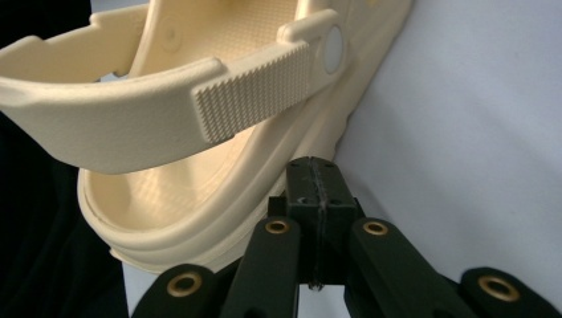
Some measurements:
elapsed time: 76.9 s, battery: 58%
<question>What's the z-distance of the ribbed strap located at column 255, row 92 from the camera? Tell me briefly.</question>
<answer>It's 7.7 centimetres away.</answer>
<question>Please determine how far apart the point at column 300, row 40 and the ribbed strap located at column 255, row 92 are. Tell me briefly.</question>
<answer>Best guess: 2.2 centimetres.</answer>
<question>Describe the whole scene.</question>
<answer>A cream clog-style shoe with a textured heel strap rests on a pale, plain surface. A black gripper with brass-coloured rings at its joints reaches in from the bottom, its closed tip beside the shoe. The left edge of the view is very dark.</answer>
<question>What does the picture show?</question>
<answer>It shows a black gripper next to a cream clog with a heel strap on a pale surface.</answer>
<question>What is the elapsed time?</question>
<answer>The elapsed time is 76.9 s.</answer>
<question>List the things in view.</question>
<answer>A cream clog with a strap, a black gripper, a pale surface and a dark area at the left.</answer>
